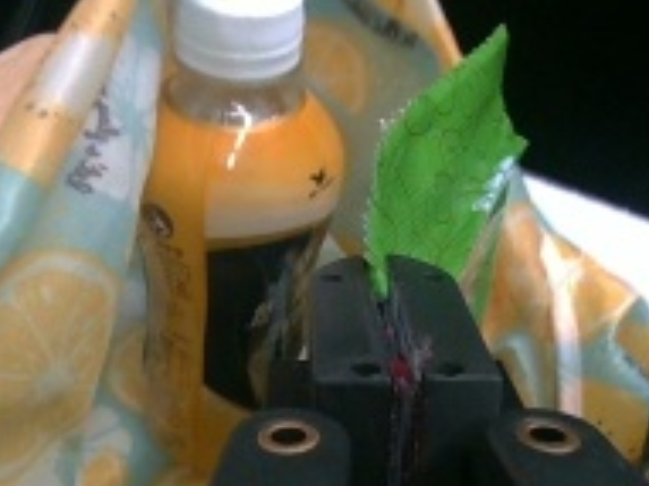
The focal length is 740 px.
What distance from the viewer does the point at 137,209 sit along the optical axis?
0.529ft

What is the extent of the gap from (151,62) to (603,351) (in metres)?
0.162

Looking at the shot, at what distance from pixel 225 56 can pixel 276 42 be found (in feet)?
0.040

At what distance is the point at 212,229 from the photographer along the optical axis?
0.601 feet

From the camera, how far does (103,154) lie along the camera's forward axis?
0.150 metres

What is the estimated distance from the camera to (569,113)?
124.4cm

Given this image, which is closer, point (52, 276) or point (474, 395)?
point (474, 395)

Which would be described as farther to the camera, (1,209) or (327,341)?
(1,209)

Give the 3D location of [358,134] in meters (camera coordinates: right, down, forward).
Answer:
(0.010, -0.033, 0.229)

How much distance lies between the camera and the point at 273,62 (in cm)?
17.6

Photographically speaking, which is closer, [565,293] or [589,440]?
[589,440]

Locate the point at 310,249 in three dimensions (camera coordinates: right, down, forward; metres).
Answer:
(-0.004, 0.002, 0.205)

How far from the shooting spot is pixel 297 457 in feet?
0.227

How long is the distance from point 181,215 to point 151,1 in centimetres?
5.0

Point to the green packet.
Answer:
(443, 158)

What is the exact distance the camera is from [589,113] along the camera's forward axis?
122.4cm

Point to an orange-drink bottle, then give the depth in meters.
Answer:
(242, 178), 0.181 meters

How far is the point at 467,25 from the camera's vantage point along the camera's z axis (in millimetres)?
1224

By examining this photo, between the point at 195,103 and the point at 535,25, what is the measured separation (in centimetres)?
109.3
